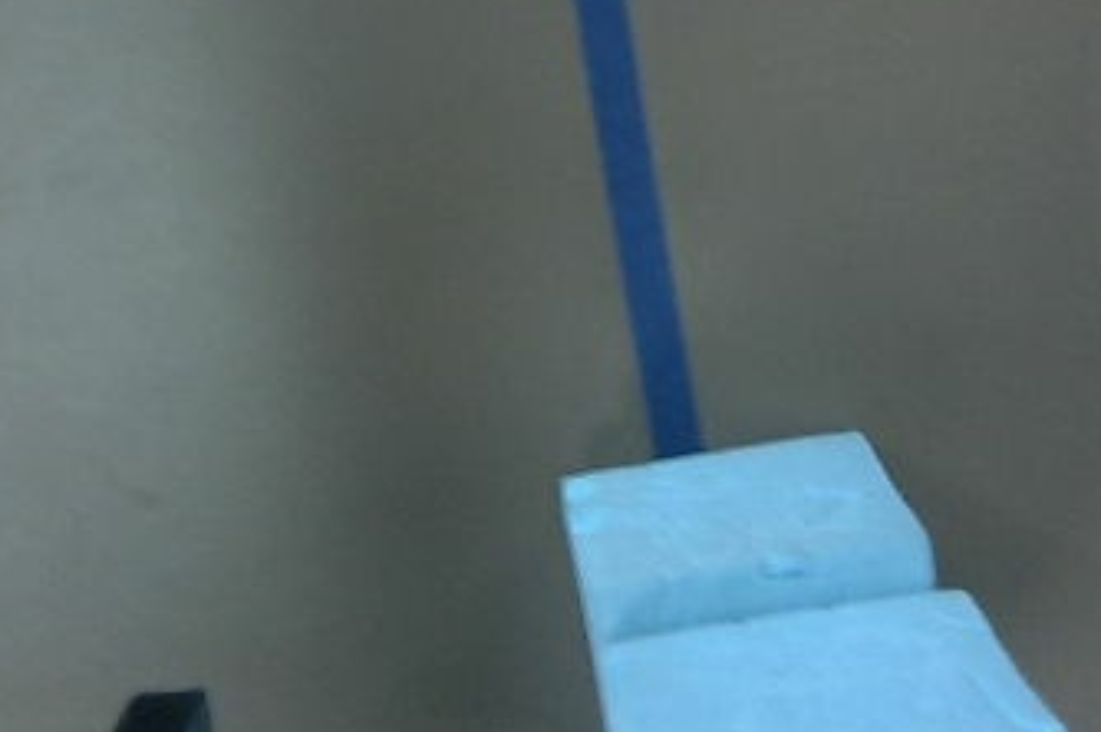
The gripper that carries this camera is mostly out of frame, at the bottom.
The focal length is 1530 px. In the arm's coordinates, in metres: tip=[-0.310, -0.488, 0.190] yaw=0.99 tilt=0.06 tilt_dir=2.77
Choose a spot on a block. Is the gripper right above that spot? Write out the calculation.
Block: at (792, 525)
Spot straight below the gripper: (627, 418)
Offset right in the picture: about 0.028 m
Offset up in the picture: about -0.013 m
Picture right, in the arm's axes = (cos(yaw), sin(yaw)) = (cos(0.99), sin(0.99)) = (0.549, 0.836)
Picture up, in the arm's axes = (-sin(yaw), cos(yaw)) = (-0.836, 0.549)
Move = offset right * picture right + offset up * picture up = 0.028 * (0.549, 0.836) + (-0.013) * (-0.836, 0.549) = (0.026, 0.016) m
Goal = tip + move = (-0.310, -0.488) + (0.026, 0.016) = (-0.284, -0.472) m
Length of the move = sqrt(0.026^2 + 0.016^2) = 0.031 m
Lined up (within 0.02 m)? 0.031 >= 0.02, so no
